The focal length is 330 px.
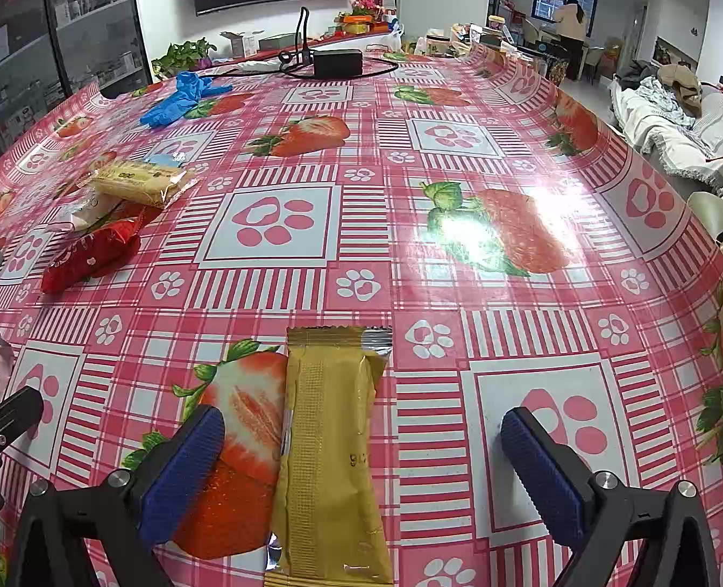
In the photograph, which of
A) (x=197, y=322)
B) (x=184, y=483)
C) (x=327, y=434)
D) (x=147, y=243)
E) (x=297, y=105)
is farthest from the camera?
(x=297, y=105)

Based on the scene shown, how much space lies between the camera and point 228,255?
0.524 ft

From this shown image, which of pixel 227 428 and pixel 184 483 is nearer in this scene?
pixel 184 483

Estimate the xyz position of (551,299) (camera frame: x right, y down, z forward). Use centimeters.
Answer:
(9.1, 0.2, 14.1)

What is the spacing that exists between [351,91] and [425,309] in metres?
0.31

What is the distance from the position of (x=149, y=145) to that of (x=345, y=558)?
0.37 meters

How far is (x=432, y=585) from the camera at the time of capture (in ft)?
0.23

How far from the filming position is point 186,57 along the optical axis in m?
1.39

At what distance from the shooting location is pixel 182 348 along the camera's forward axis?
4.96 inches

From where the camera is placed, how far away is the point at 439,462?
0.10 meters

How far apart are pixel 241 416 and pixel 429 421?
6.8 centimetres

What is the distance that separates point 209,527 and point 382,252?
0.14m

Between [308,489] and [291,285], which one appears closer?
[308,489]

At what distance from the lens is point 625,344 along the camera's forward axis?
12.1 centimetres

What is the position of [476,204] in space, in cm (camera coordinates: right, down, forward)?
(6.8, -5.4, 18.6)

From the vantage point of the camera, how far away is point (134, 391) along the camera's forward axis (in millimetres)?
112

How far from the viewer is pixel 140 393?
112 millimetres

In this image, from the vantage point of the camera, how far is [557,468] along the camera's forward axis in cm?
6.6

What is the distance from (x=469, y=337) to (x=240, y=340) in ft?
0.31

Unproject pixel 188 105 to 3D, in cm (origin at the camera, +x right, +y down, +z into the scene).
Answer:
(-21.3, -23.8, 32.3)

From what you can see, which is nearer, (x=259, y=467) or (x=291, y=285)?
(x=259, y=467)

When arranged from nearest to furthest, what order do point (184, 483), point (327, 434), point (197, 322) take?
point (184, 483) → point (327, 434) → point (197, 322)

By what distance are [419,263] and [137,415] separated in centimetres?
14.3
